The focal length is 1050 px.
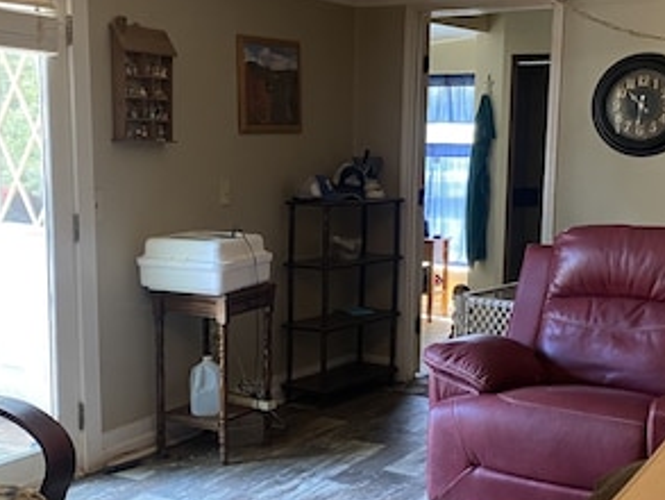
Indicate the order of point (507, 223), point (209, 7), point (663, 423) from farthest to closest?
1. point (507, 223)
2. point (209, 7)
3. point (663, 423)

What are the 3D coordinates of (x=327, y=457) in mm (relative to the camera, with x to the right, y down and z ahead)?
(-22, 909, 4560)

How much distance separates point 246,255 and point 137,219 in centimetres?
51

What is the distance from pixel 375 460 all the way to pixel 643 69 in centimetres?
240

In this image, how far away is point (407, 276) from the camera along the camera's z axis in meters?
6.06

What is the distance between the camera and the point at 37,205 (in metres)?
4.09

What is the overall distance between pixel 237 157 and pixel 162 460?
1.52 m

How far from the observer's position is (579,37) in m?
5.49

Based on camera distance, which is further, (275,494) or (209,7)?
(209,7)

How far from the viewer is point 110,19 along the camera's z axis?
425 cm

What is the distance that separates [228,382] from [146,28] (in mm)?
1603

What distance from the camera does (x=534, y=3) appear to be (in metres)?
5.54

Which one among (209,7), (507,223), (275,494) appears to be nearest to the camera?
(275,494)

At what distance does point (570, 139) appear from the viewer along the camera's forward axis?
559cm

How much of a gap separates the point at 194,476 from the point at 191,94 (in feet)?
5.62

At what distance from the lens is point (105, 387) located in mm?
4362

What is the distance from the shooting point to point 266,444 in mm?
4718

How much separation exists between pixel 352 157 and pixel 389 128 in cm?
27

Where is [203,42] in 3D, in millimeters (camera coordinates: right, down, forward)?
(-595, -949, 4802)

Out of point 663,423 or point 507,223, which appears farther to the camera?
point 507,223

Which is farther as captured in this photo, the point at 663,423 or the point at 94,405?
the point at 94,405

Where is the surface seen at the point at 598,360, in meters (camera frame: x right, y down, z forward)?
(1.03, 0.43, 4.13)

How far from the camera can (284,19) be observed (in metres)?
5.37
